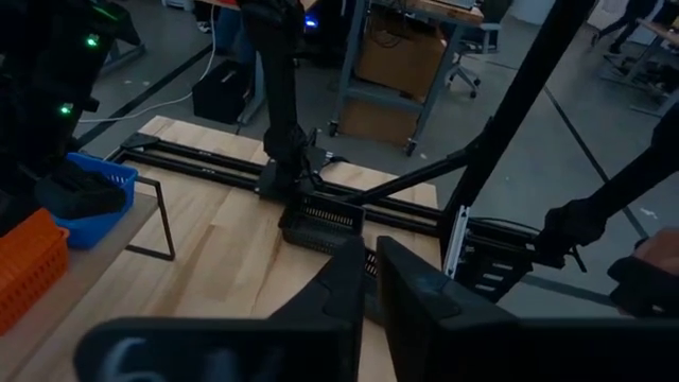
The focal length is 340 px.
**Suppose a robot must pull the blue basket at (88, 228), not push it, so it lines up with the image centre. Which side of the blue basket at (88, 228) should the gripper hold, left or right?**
Right.

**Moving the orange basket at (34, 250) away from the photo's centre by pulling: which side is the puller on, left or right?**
Left.

